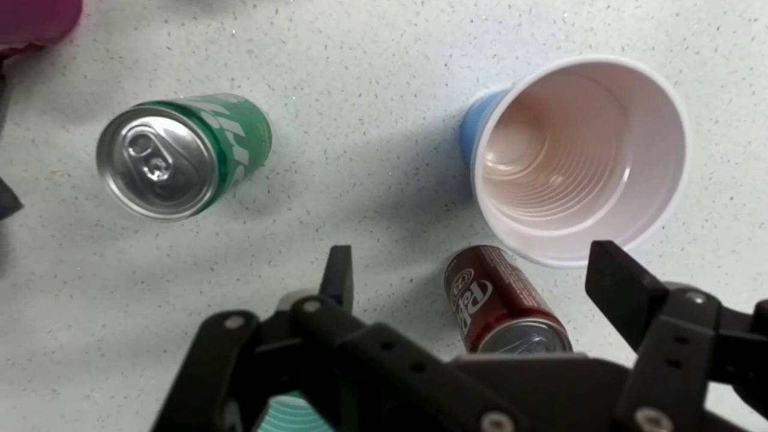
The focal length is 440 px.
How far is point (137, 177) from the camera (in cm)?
20.1
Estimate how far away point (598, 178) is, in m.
0.23
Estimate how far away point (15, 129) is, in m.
0.30
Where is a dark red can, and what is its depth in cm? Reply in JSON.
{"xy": [495, 288], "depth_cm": 26.5}
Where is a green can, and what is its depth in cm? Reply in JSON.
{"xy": [237, 135], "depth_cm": 23.0}
